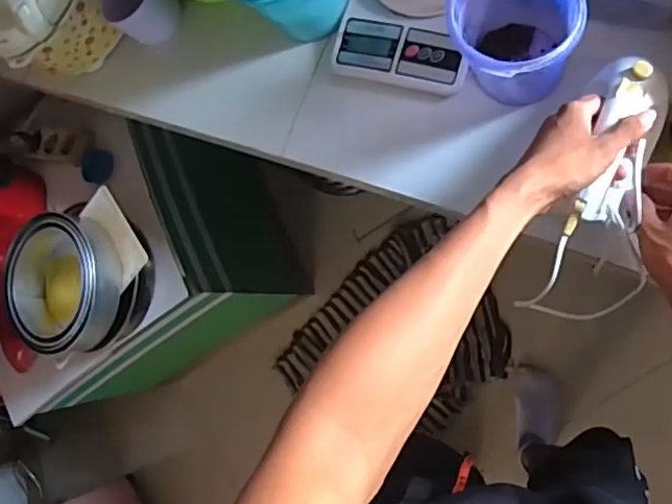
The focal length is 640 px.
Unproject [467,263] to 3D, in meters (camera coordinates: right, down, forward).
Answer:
(0.089, 0.007, 0.426)

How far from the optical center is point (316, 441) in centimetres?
33.4

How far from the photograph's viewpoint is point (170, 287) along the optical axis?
938 millimetres

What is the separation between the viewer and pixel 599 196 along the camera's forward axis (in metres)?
0.525

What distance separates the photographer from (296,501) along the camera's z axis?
0.299 meters

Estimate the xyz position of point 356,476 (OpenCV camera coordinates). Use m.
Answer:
(0.006, 0.122, 0.341)

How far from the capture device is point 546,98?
66.0 centimetres

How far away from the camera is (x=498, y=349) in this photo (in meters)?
1.346

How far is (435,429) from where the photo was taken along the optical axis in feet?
4.476

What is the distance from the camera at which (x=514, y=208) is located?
451 millimetres

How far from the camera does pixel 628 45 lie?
62.8 centimetres
